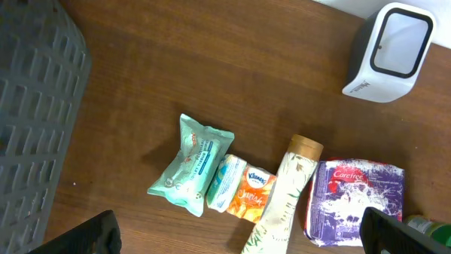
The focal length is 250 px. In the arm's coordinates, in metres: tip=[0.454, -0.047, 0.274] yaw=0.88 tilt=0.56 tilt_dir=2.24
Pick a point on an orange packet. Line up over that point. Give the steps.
Orange packet: pixel (248, 203)
Spot straight below the gripper: (217, 177)
Error right in the picture ≈ 0.045 m
Error up in the picture ≈ -0.038 m
Picture right, in the arm's axes = (cos(yaw), sin(yaw)) = (cos(0.88), sin(0.88)) = (0.637, 0.771)
Picture up, in the arm's axes = (-sin(yaw), cos(yaw)) = (-0.771, 0.637)
Move = error right · picture right + error up · picture up = 0.045 · (0.637, 0.771) + (-0.038) · (-0.771, 0.637) = (0.058, 0.010) m
New position = tip + move = (0.454, -0.047) + (0.058, 0.010) = (0.512, -0.037) m
Distance to move = √(0.058² + 0.010²) = 0.059 m
Lined up to begin with (within 0.02 m)? 0.059 ≥ 0.02, so no
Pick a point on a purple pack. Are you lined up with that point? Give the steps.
Purple pack: pixel (355, 184)
Spot straight below the gripper: (217, 177)
Error right in the picture ≈ 0.189 m
Error up in the picture ≈ -0.009 m
Picture right, in the arm's axes = (cos(yaw), sin(yaw)) = (cos(0.88), sin(0.88)) = (0.637, 0.771)
Picture up, in the arm's axes = (-sin(yaw), cos(yaw)) = (-0.771, 0.637)
Move = error right · picture right + error up · picture up = 0.189 · (0.637, 0.771) + (-0.009) · (-0.771, 0.637) = (0.127, 0.140) m
New position = tip + move = (0.454, -0.047) + (0.127, 0.140) = (0.581, 0.093) m
Distance to move = √(0.127² + 0.140²) = 0.189 m
Lined up (within 0.02 m)? 0.189 ≥ 0.02, so no
